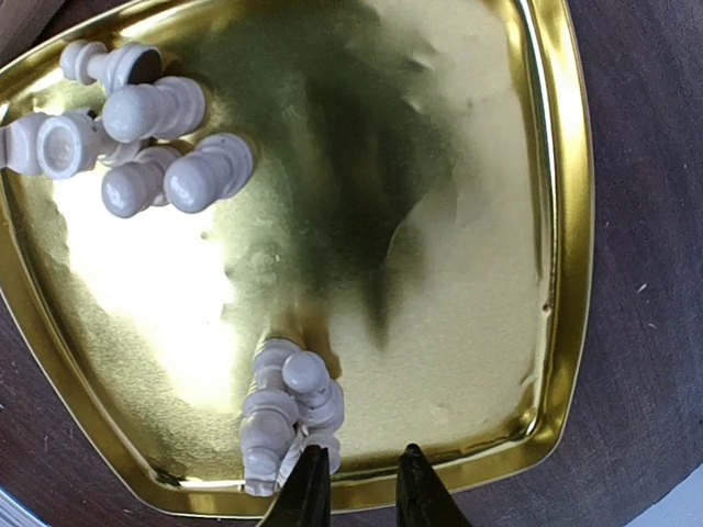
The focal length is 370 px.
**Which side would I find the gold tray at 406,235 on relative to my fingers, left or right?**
right

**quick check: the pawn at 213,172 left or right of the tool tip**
left

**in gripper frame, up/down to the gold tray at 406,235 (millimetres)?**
up 53

